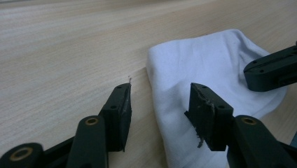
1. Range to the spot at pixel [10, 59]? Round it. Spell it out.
Ten centimetres.
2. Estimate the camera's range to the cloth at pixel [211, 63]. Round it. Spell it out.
Thirteen centimetres.
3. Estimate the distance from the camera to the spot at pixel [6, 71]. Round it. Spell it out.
Ten centimetres.
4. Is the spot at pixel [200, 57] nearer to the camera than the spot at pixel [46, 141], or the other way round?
The spot at pixel [46, 141].
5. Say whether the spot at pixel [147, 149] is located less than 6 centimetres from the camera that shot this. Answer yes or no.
No.
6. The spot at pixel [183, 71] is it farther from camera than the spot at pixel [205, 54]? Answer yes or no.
No.
